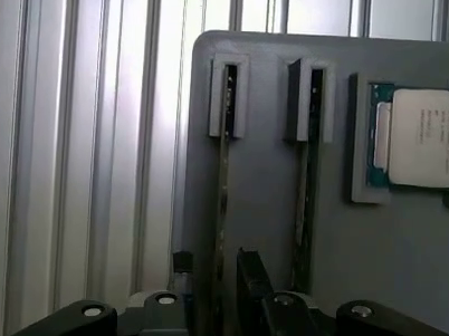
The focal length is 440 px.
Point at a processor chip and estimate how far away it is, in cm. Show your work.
Pixel: (433, 146)
Edge pixels: (433, 187), (437, 90)
Size in the image = √((437 - 433)² + (187 - 90)²) = 97 px
Actual size ≈ 4.2 cm
Distance = focal length × actual size / size in the image = 440 × 4.2 / 97 = 19.1 cm
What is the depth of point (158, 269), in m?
0.212
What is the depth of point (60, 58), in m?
0.215
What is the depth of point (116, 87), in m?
0.214
